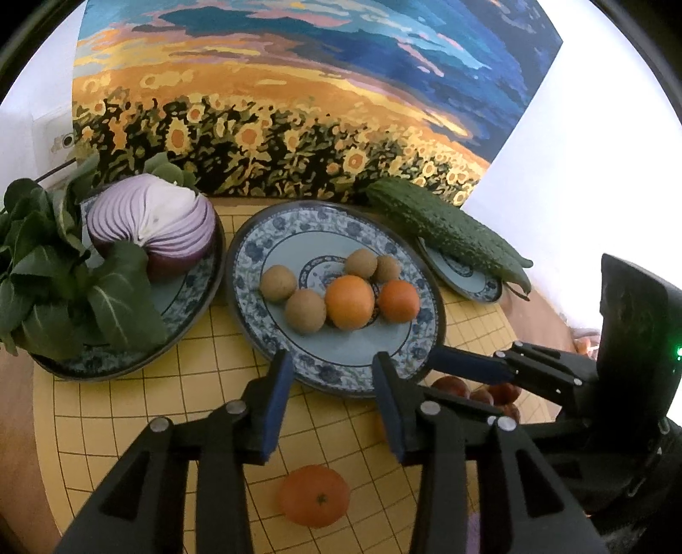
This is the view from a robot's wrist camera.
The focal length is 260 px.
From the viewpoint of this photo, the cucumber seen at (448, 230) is 24.0 centimeters away.
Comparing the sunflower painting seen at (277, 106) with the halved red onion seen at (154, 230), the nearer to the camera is the halved red onion.
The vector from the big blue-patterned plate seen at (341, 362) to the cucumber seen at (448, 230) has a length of 17.4 centimeters.
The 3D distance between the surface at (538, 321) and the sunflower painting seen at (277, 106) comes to 45.9 centimeters.
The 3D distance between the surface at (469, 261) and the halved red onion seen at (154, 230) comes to 29.8 centimeters.
